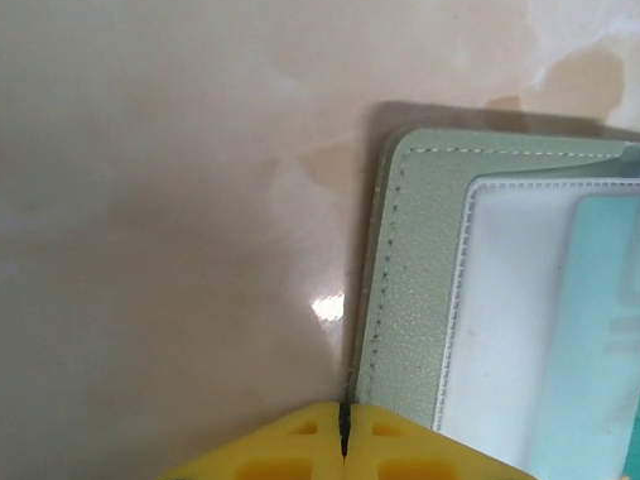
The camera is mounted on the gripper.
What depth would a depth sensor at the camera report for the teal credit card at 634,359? 0.107 m.
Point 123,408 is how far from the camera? 0.074 m.
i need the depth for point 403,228 0.083 m.
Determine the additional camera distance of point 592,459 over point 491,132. 0.022 m.
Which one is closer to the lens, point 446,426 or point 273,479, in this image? Point 273,479.
